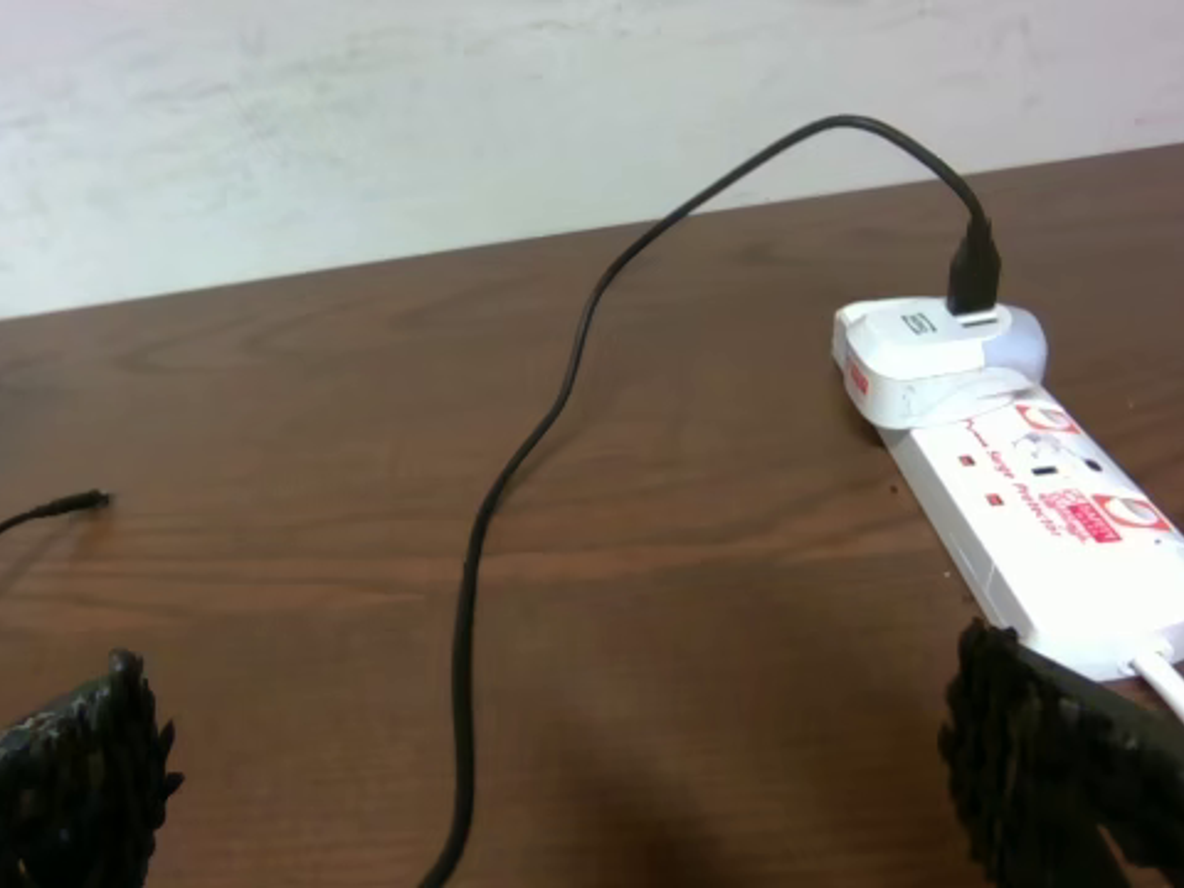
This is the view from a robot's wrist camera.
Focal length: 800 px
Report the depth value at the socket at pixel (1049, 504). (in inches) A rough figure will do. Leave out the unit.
11
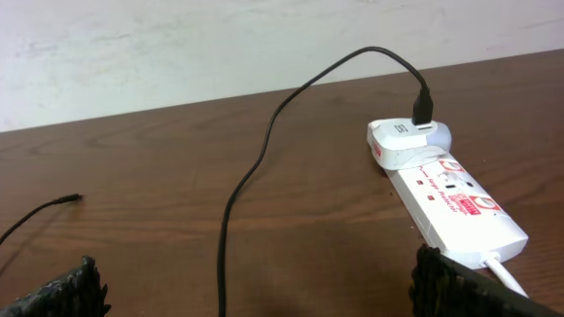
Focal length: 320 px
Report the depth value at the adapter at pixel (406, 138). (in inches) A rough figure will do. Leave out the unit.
12
